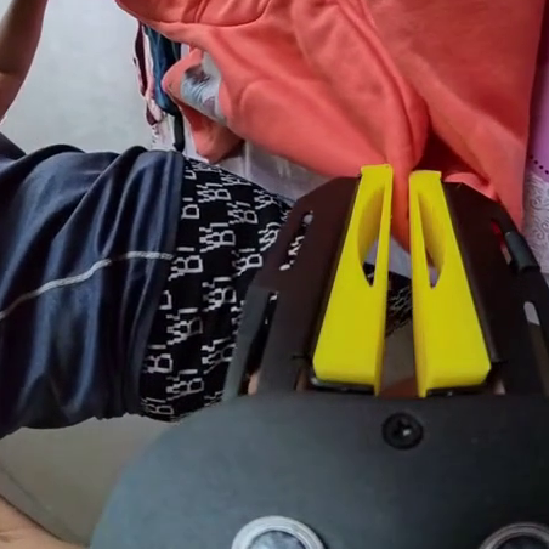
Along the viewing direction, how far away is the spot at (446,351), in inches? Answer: I'd say 2.5 in.
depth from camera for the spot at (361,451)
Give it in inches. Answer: I'd say 2.0 in.
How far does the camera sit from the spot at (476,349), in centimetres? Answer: 6.2 cm from the camera.
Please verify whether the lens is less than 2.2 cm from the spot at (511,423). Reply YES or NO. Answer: NO
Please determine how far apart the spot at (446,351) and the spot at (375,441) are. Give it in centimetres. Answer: Roughly 2.4 cm in a straight line.
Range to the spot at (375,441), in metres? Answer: I'd say 0.052 m.
